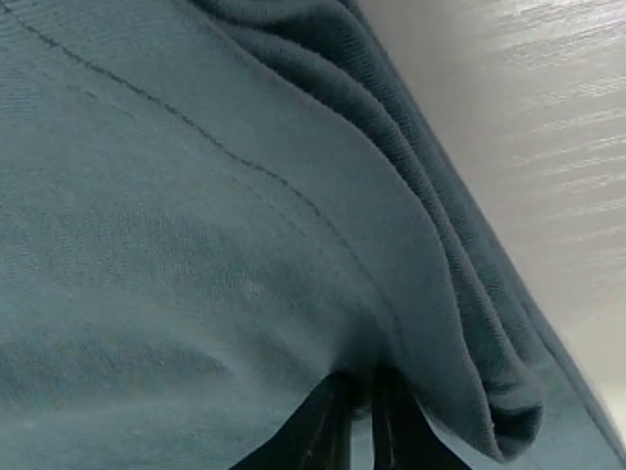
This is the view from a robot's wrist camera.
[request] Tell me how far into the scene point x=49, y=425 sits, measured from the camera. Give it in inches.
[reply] Roughly 6.6 in
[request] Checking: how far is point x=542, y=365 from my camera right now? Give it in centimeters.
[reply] Roughly 14.8 cm
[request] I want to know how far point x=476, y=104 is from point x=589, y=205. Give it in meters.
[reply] Roughly 0.028 m
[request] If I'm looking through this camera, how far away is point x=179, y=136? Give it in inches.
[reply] Roughly 4.3 in
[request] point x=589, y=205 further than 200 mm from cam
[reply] No
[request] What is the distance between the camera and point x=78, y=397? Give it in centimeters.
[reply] Roughly 15.8 cm
